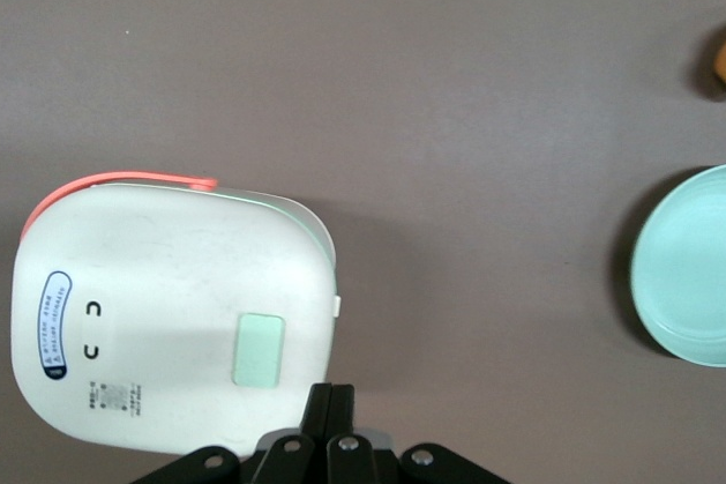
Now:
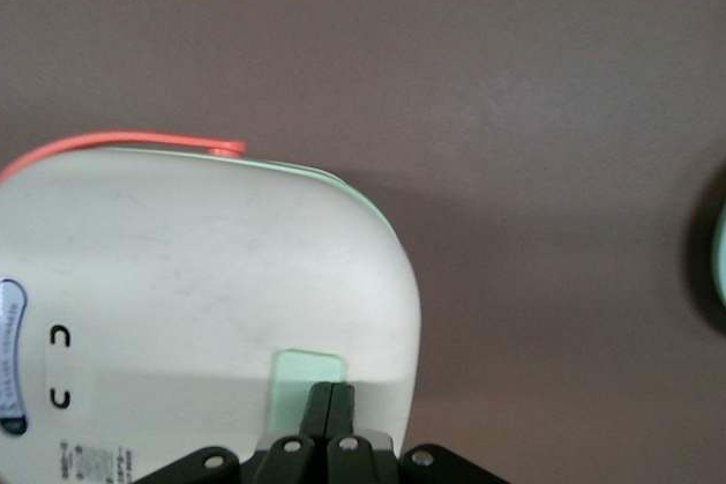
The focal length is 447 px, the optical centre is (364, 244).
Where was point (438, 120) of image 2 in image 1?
[390, 159]
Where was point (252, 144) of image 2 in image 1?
[239, 177]
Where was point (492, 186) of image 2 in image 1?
[437, 214]
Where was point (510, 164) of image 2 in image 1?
[452, 196]
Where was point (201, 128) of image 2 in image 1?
[198, 164]
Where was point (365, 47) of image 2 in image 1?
[330, 101]
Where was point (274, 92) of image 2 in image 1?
[257, 136]
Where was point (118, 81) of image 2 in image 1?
[135, 126]
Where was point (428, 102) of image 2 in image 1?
[382, 144]
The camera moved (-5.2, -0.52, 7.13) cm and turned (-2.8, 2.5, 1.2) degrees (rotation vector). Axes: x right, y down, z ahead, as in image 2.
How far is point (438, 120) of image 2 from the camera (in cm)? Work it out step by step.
In image 1: (390, 159)
Lens distortion: small
With the camera's turn undone = (390, 159) rotated by (2.8, -2.5, -1.2) degrees = (369, 136)
Shift in x = 369 - 438 = -69 px
Pixels from centre = 369 - 364 = 5 px
Depth = (focal length * move right - pixels from centre * move ahead) / shift = (447 * (-5.2) - 5 * 7.13) / (-69) = (-2324.4 - 35.65) / (-69) = -2360.05 / (-69) = 34.2 cm
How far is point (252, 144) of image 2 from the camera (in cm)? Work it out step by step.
In image 1: (239, 177)
Lens distortion: small
With the camera's turn undone = (239, 177) rotated by (2.8, -2.5, -1.2) degrees = (215, 156)
Shift in x = 215 - 252 = -37 px
Pixels from centre = 215 - 364 = -149 px
Depth = (focal length * move right - pixels from centre * move ahead) / shift = (447 * (-5.2) - (-149) * 7.13) / (-37) = (-2324.4 - (-1062.37)) / (-37) = -1262.03 / (-37) = 34.1 cm
